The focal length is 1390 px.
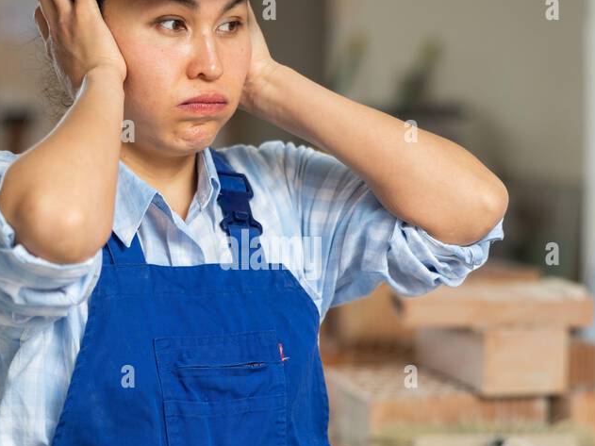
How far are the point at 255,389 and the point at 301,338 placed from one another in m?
0.11

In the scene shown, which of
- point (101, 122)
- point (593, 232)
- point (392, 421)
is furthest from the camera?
point (593, 232)

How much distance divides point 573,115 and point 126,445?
17.0ft

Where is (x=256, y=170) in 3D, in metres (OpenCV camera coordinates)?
(-0.06, -0.07, 1.93)

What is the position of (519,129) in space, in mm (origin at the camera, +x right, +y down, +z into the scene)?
(1095, -460, 6914)

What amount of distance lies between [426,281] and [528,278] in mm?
1638

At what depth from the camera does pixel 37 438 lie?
161cm

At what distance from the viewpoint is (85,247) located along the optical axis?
1.46 metres

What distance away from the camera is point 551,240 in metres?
6.36

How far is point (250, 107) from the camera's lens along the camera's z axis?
6.18 feet

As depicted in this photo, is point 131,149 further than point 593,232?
No

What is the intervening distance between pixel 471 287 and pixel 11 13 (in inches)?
203

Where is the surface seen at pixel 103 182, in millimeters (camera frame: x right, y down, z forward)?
(-209, -43, 1491)

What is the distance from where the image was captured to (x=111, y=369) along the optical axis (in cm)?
162

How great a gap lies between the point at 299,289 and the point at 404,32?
5924mm

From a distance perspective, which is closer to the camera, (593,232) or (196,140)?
(196,140)

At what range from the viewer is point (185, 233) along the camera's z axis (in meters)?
1.77

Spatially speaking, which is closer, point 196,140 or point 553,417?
point 196,140

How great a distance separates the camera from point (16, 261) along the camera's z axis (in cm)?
144

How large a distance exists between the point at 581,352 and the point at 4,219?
200 centimetres

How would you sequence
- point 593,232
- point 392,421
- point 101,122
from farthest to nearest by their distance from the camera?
1. point 593,232
2. point 392,421
3. point 101,122

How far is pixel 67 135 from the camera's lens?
1.50 m

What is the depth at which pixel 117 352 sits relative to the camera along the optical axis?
162 cm
